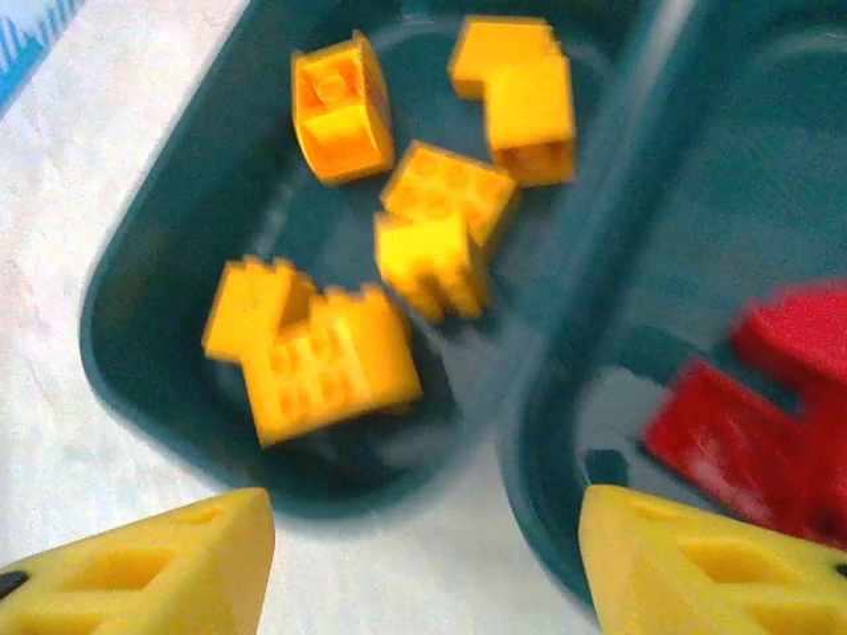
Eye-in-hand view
**With the gripper held still, toward which side of the image should the teal bin near (x=716, y=205) be moved to come in line with it?**
Left.

**the move from the teal bin near (x=716, y=205) to the yellow brick near (x=531, y=119) in camera left/right, up/down, forward/back? Report lengths in millimetres. Roughly is fine.**
72 millimetres to the left; 33 millimetres up; 0 millimetres back.

